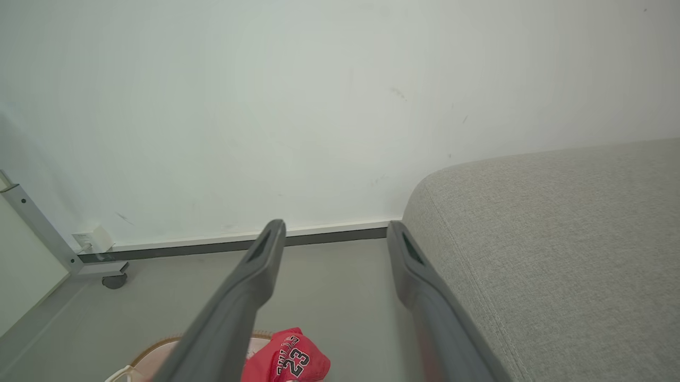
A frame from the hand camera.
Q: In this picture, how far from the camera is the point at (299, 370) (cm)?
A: 37.1 cm
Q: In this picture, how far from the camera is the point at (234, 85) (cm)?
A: 60.9 cm
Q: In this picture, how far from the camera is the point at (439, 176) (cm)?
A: 44.2 cm
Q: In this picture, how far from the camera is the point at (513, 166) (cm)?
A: 38.9 cm
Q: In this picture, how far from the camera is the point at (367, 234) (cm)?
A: 82.6 cm
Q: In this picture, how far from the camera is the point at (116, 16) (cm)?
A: 53.5 cm
